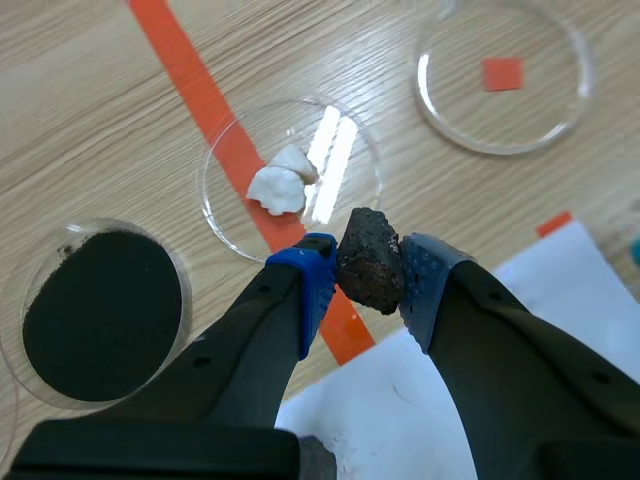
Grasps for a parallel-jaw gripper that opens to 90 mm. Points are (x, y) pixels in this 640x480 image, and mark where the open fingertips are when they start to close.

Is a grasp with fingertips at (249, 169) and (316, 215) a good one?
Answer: Yes

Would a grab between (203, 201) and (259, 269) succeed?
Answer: No

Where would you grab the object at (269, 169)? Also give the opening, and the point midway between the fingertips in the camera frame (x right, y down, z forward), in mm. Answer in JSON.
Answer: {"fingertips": [[233, 161], [338, 211]], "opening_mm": 62, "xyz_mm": [-20, -32, 204]}

